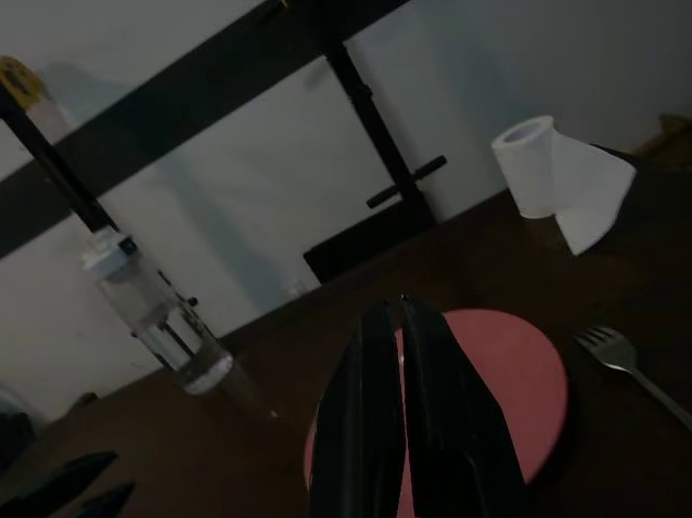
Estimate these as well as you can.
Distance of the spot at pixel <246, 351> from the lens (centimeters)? 59.0 centimeters
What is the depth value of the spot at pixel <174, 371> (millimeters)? 539 millimeters
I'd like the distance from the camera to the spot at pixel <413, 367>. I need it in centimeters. 7.9 centimeters
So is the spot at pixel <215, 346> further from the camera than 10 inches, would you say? yes
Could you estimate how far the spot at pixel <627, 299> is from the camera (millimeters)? 336 millimeters
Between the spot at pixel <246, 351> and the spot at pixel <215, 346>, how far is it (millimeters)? 42 millimeters
